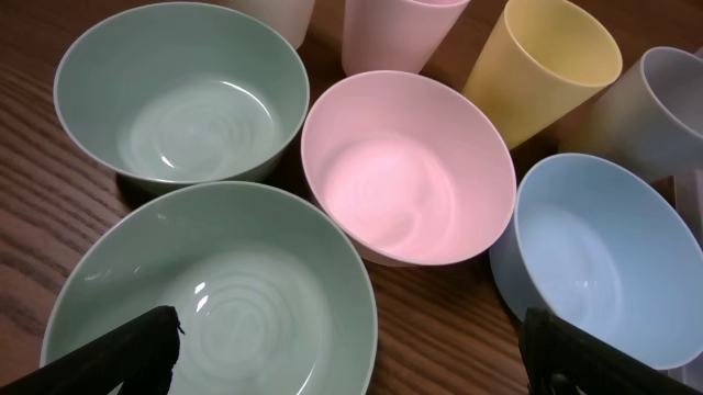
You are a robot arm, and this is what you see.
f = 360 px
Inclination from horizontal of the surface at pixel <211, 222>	69 degrees
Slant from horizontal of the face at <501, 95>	82 degrees
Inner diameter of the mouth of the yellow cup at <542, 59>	6.6 cm
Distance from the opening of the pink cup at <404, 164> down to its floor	4.6 cm
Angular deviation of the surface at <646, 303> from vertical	14 degrees
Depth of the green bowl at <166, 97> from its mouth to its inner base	4.5 cm
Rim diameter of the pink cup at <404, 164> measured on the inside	11.3 cm
